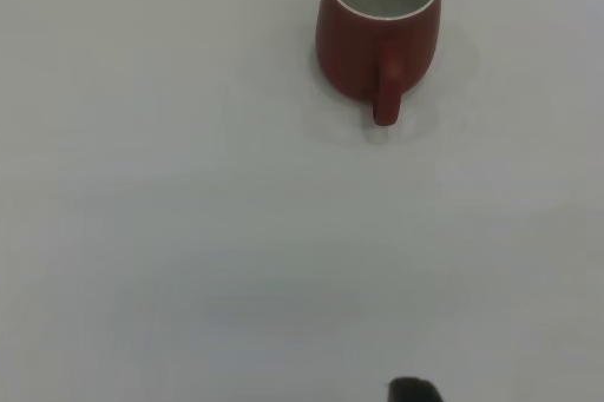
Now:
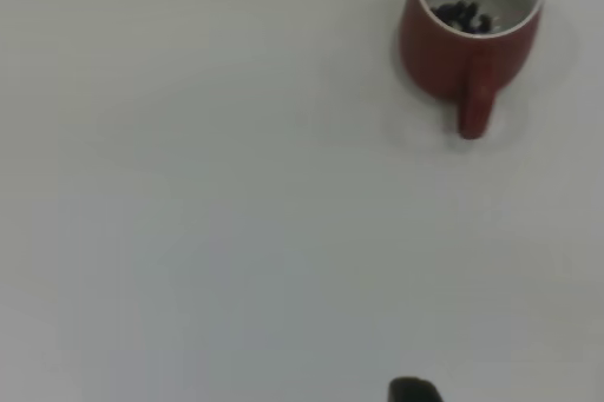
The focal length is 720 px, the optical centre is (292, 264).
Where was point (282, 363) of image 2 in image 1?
[206, 337]
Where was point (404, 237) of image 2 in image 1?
[326, 217]
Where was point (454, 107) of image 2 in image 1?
[370, 106]
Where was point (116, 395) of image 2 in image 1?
[27, 375]
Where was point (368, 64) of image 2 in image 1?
[288, 71]
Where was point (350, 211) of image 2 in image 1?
[274, 195]
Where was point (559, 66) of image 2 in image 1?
[461, 73]
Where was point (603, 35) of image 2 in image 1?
[498, 49]
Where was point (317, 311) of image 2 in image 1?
[243, 286]
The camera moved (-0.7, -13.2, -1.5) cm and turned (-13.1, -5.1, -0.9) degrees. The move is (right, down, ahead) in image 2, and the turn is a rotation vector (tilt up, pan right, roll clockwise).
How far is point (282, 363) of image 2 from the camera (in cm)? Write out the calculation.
Match in image 1: (206, 337)
Lens distortion: small
With the camera's turn undone = (206, 337) rotated by (13.1, 5.1, 0.9) degrees = (271, 171)
Shift in y = 171 - 363 = -192 px
Pixels from centre = 171 - 264 = -93 px
Depth = (focal length · move down - pixels from centre · move ahead) / shift = (720 · (-13.2) - (-93) · (-1.5)) / (-192) = (-9504 - 139.5) / (-192) = -9643.5 / (-192) = 50.2 cm
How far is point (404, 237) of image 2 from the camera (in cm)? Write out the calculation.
Match in image 1: (326, 217)
Lens distortion: small
With the camera's turn undone = (326, 217) rotated by (13.1, 5.1, 0.9) degrees = (396, 46)
Shift in y = 46 - 237 = -191 px
Pixels from centre = 46 - 264 = -218 px
Depth = (focal length · move down - pixels from centre · move ahead) / shift = (720 · (-13.2) - (-218) · (-1.5)) / (-191) = (-9504 - 327) / (-191) = -9831 / (-191) = 51.5 cm
